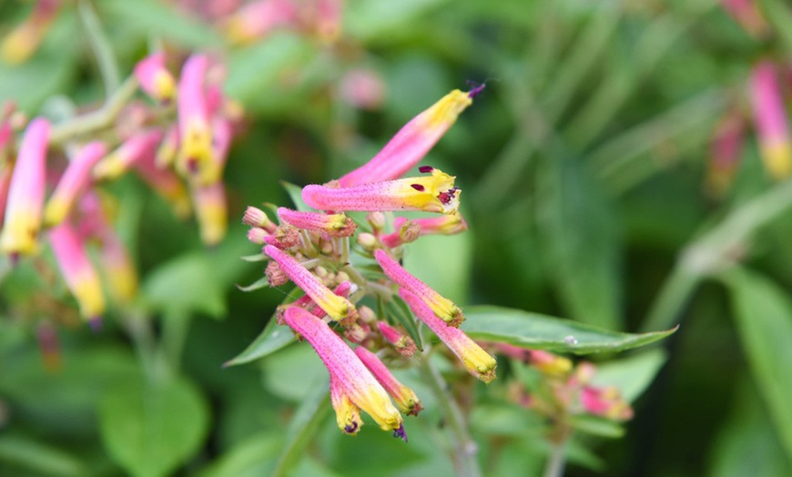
How wide does the flower cluster at pixel 371,271 measure? No need to be exact. Say it as you would aloud. -> three centimetres
Range to the flower cluster at pixel 371,271? No need to be exact. Say it as you would aloud. -> twenty-two centimetres
Would the cuphea flower at pixel 346,376 make it through a 2 centimetres-wide passage? -> yes
